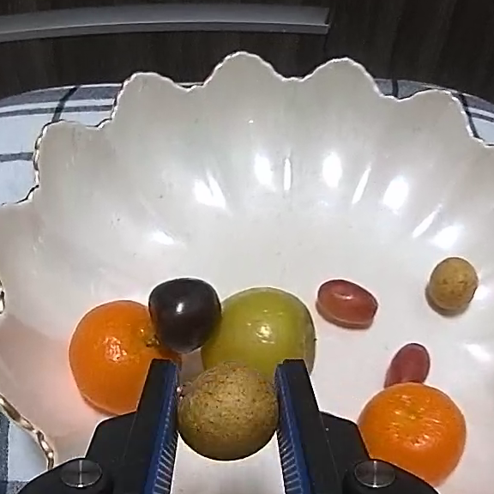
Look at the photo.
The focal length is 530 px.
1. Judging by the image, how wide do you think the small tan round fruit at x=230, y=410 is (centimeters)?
2.2 centimeters
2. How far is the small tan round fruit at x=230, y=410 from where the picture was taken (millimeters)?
108 millimeters
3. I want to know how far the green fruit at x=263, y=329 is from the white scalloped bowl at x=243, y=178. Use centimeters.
12.8 centimeters
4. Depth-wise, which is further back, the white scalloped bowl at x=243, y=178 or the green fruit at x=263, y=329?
the white scalloped bowl
